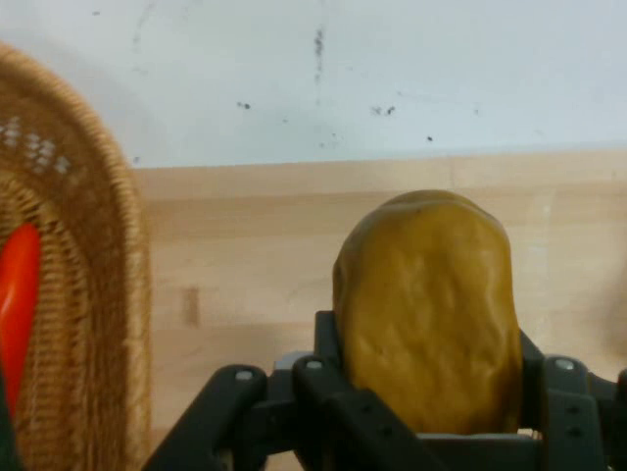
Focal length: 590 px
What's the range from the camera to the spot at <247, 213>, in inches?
13.1 inches, roughly.
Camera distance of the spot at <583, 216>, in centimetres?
Maybe 33.7 centimetres.
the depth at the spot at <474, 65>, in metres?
The spot at <474, 65> sits about 0.371 metres away.
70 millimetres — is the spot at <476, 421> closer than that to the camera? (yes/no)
no
